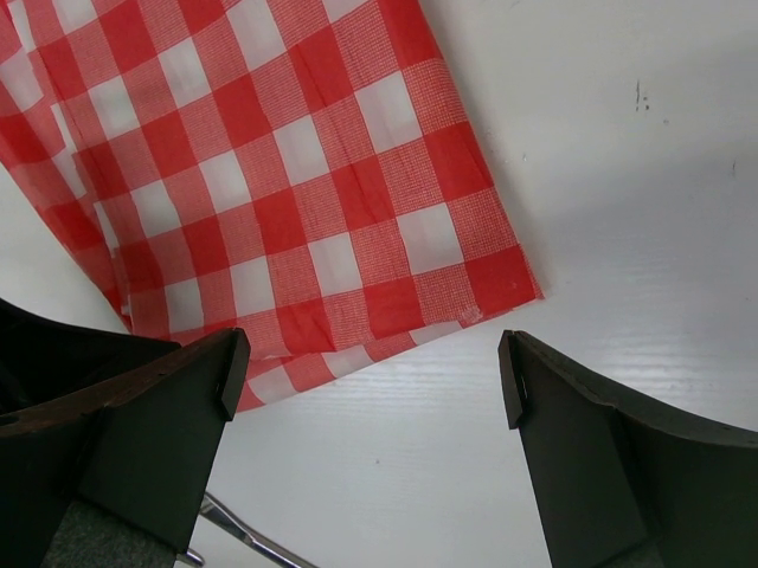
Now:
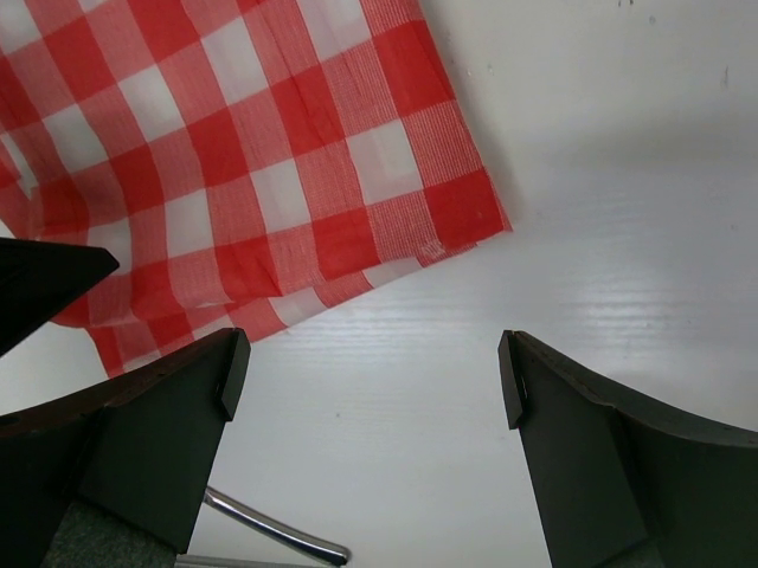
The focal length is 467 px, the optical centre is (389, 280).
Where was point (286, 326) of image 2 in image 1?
[334, 377]
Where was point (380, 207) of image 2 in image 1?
[426, 277]
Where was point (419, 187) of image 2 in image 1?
[461, 260]
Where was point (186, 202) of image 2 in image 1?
[249, 267]
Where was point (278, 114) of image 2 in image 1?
[337, 194]
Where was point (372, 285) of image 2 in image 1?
[416, 344]
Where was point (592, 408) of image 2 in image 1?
on the gripper
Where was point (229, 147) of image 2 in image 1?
[292, 220]
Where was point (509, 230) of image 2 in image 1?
[541, 298]
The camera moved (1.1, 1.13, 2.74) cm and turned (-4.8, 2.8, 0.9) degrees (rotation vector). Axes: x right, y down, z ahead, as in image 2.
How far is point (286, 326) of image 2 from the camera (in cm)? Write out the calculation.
Same point in image 1: (334, 377)
Lens distortion: small
Without the rotation = (334, 377) rotated by (4.8, -2.8, -0.9) degrees = (313, 338)
Parallax in x = 313 − 286 = 27 px
Pixels from centre = 313 − 389 = -76 px
Depth = (focal length × move right − pixels from centre × move ahead) ÷ parallax = (467 × 1.1 − (-76) × 2.74) ÷ 27 = (513.7 − (-208.24)) ÷ 27 = 721.94 ÷ 27 = 26.7 cm
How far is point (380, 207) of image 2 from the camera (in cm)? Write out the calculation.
Same point in image 1: (426, 277)
Lens distortion: small
Without the rotation = (426, 277) rotated by (4.8, -2.8, -0.9) degrees = (403, 237)
Parallax in y = 237 − 207 = 30 px
Pixels from centre = 237 − 280 = -43 px
Depth = (focal length × move down − pixels from centre × move ahead) ÷ parallax = (467 × 1.13 − (-43) × 2.74) ÷ 30 = (527.71 − (-117.82)) ÷ 30 = 645.53 ÷ 30 = 21.5 cm
